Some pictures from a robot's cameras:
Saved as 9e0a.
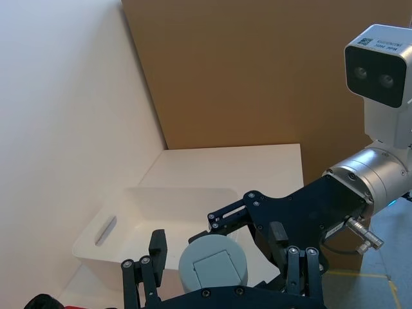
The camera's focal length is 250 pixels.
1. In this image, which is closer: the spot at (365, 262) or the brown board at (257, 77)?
The brown board at (257, 77).
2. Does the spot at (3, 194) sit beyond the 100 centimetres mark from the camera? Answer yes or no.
No.
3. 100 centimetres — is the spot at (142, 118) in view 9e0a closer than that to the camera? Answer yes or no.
Yes.
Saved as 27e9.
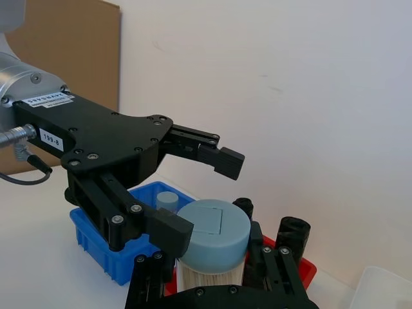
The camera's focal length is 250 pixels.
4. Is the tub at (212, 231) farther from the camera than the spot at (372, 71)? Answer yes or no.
No.
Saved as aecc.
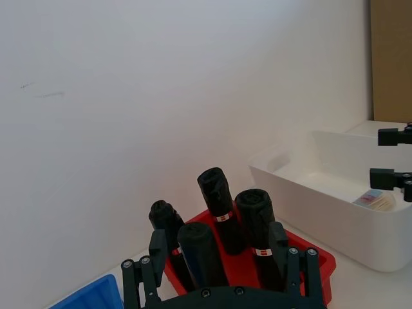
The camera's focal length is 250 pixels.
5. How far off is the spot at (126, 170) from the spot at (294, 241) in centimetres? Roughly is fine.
About 32 centimetres.
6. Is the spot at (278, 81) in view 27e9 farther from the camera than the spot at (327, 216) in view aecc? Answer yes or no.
Yes.
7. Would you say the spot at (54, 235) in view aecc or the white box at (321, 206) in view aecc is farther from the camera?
The spot at (54, 235) in view aecc.
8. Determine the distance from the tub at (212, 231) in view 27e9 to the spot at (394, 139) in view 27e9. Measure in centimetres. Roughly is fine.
About 42 centimetres.
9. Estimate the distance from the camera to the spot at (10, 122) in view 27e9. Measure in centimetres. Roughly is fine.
About 17 centimetres.
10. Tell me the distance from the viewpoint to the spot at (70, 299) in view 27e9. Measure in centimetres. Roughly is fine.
About 40 centimetres.
